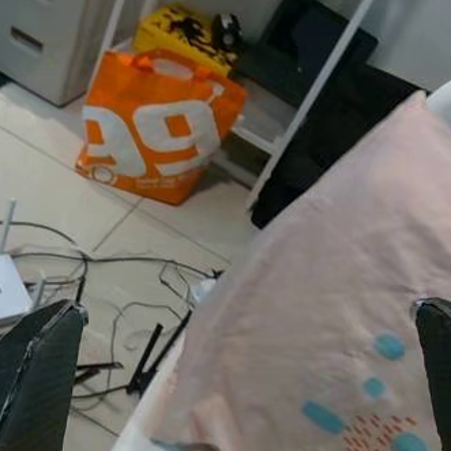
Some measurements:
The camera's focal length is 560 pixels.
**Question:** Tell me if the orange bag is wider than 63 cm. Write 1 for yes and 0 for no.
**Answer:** 0

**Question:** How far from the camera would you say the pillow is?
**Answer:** 48.1 cm

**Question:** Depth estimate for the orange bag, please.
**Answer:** 128.7 cm

